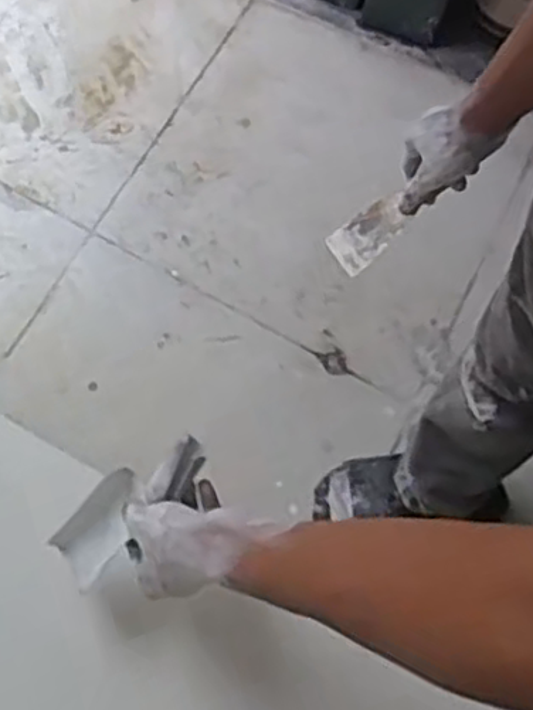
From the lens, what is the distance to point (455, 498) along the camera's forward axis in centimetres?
131.2

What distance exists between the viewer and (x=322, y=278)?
151.5 cm

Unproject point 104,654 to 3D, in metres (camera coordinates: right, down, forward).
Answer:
(-0.148, 0.261, 0.823)

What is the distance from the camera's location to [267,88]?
1.628 m

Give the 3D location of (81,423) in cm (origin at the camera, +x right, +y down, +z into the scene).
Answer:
(-29.5, 10.3, 138.8)

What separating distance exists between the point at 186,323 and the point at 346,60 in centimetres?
63.9

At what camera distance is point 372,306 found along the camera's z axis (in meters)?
1.517

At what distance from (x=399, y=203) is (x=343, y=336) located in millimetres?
690

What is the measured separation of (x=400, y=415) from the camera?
4.719 feet

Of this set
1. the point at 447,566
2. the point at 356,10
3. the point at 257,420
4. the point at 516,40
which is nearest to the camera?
the point at 447,566

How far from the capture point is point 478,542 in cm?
45.0

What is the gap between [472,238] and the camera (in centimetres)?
154.2

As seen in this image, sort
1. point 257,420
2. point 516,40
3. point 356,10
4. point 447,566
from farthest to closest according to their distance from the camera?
point 356,10 > point 257,420 > point 516,40 > point 447,566

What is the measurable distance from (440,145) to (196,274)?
824 mm

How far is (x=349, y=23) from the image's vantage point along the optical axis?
1694 mm

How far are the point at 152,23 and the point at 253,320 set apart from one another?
0.660 metres

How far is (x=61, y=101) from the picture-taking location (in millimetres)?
1595

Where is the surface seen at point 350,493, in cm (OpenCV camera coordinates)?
(12.0, 19.6, 136.6)

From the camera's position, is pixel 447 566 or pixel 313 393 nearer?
pixel 447 566

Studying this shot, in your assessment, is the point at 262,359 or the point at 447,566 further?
the point at 262,359

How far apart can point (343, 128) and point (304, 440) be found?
0.587 m

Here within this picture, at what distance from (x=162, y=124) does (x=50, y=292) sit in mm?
393
